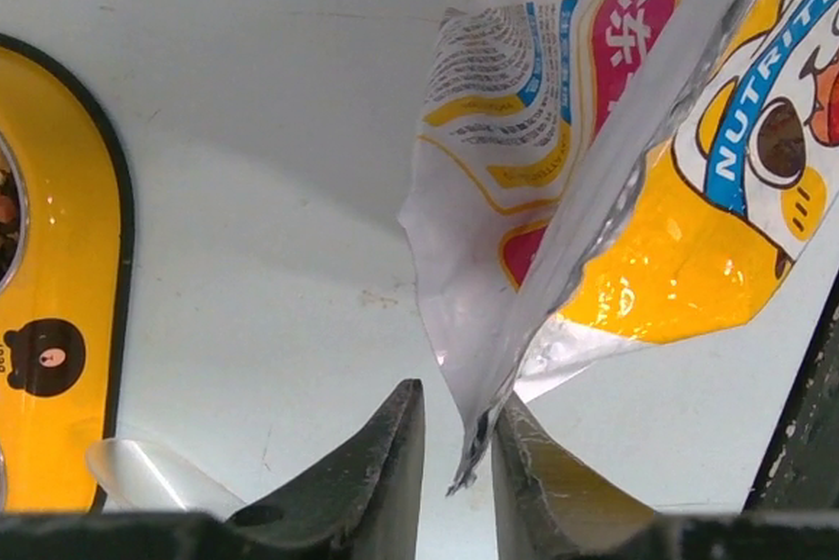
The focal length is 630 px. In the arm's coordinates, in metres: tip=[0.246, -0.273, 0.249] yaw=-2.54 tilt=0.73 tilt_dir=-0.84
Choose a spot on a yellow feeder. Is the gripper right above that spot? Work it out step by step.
Yellow feeder: pixel (90, 219)
Where the gripper would land: (497, 289)
Gap right in the picture ~ -0.248 m
Gap up in the picture ~ 0.043 m
Picture right, in the arm's axes = (cos(yaw), sin(yaw)) = (cos(-2.54), sin(-2.54)) = (-0.824, -0.566)
Picture up, in the arm's axes = (-sin(yaw), cos(yaw)) = (0.566, -0.824)
Move = gap right * picture right + gap up * picture up = -0.248 * (-0.824, -0.566) + 0.043 * (0.566, -0.824) = (0.229, 0.105) m
Goal = tip + move = (0.246, -0.273) + (0.229, 0.105) = (0.475, -0.168) m
Distance to move = sqrt(0.229**2 + 0.105**2) = 0.252 m
Lined up (within 0.02 m)? 0.252 >= 0.02, so no
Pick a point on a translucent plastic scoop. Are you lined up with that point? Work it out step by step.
Translucent plastic scoop: pixel (138, 473)
Where the gripper would land: (497, 289)
Gap right in the picture ~ -0.243 m
Gap up in the picture ~ -0.128 m
Picture right, in the arm's axes = (cos(yaw), sin(yaw)) = (cos(-2.54), sin(-2.54)) = (-0.824, -0.566)
Picture up, in the arm's axes = (-sin(yaw), cos(yaw)) = (0.566, -0.824)
Move = gap right * picture right + gap up * picture up = -0.243 * (-0.824, -0.566) + (-0.128) * (0.566, -0.824) = (0.128, 0.243) m
Goal = tip + move = (0.246, -0.273) + (0.128, 0.243) = (0.374, -0.030) m
Distance to move = sqrt(0.128**2 + 0.243**2) = 0.275 m
Lined up (within 0.02 m)? 0.275 >= 0.02, so no
